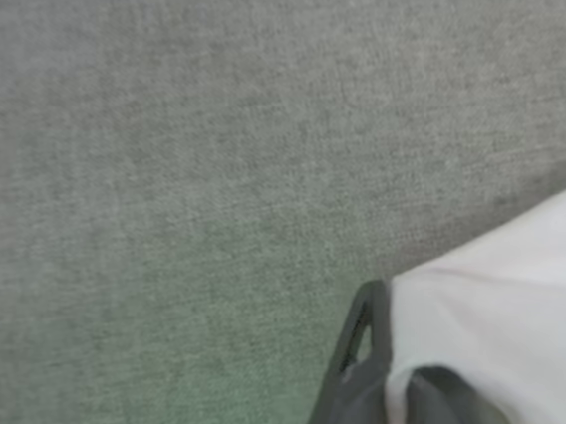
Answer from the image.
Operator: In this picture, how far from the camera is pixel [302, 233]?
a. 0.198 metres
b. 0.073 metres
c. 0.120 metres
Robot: c
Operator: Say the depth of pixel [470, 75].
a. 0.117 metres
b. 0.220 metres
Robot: a
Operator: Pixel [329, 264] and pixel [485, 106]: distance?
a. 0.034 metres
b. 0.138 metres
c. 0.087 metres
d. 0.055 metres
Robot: d
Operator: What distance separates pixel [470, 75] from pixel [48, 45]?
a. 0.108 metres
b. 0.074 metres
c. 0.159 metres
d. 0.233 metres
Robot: a
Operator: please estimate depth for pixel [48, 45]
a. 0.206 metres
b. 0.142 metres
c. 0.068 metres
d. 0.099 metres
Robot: b
